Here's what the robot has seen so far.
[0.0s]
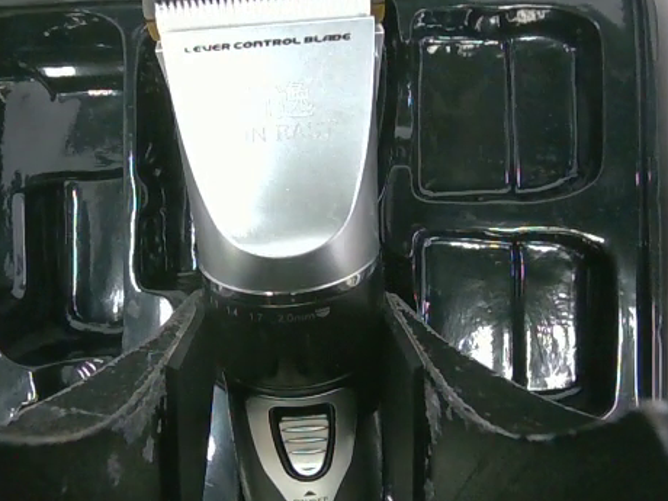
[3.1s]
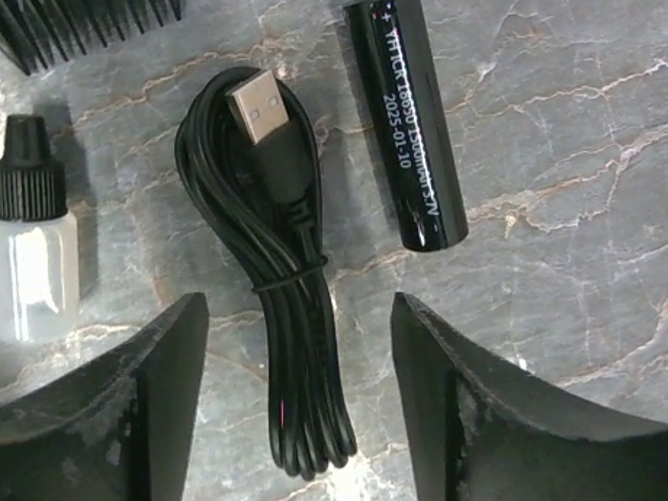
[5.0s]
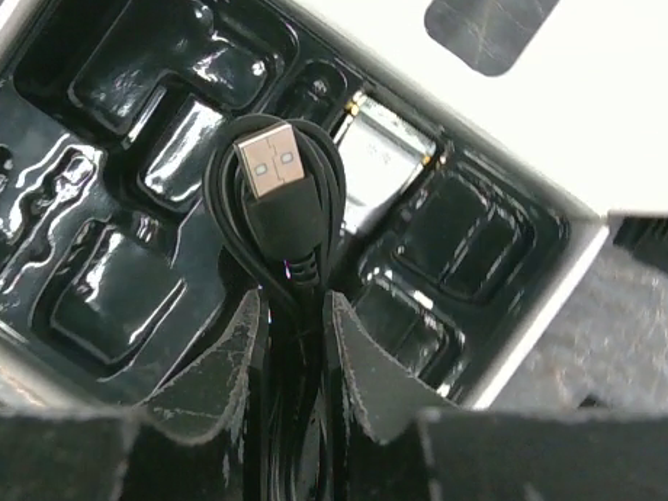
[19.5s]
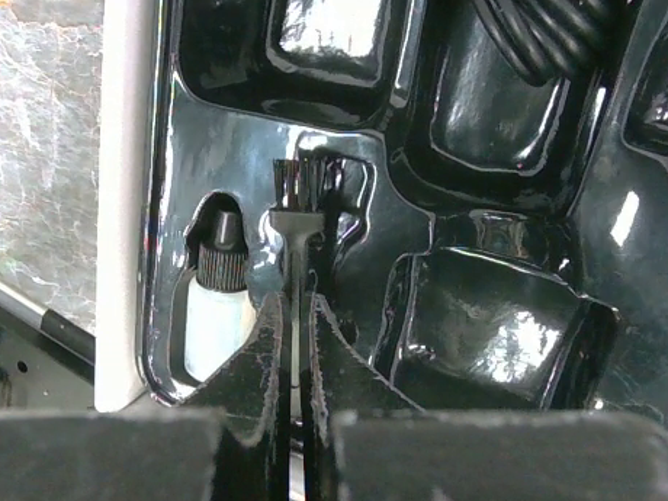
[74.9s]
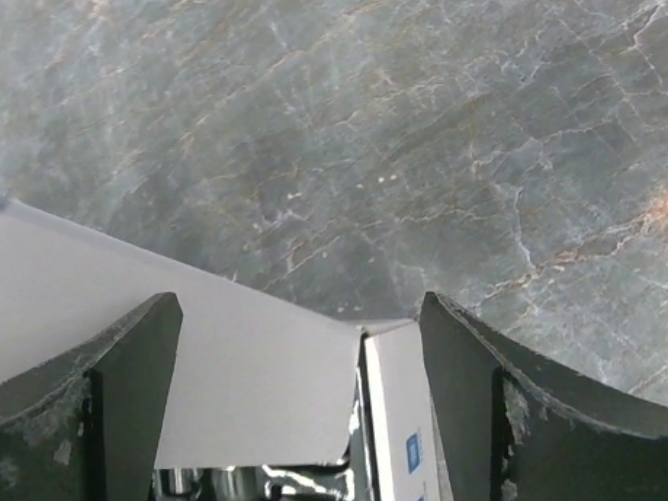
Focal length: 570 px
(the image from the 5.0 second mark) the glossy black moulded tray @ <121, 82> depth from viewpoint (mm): 258
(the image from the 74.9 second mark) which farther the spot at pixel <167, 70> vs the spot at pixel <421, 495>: spot at pixel <167, 70>
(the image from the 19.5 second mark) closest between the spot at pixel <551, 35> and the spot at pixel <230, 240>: spot at pixel <551, 35>
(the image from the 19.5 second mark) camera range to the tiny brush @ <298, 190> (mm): 139
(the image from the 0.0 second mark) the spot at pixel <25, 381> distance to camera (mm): 172
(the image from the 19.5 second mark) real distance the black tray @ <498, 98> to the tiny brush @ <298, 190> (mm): 58
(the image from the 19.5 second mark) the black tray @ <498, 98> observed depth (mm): 148
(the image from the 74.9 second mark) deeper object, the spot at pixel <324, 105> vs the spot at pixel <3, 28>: spot at pixel <3, 28>
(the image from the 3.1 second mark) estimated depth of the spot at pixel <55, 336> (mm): 137
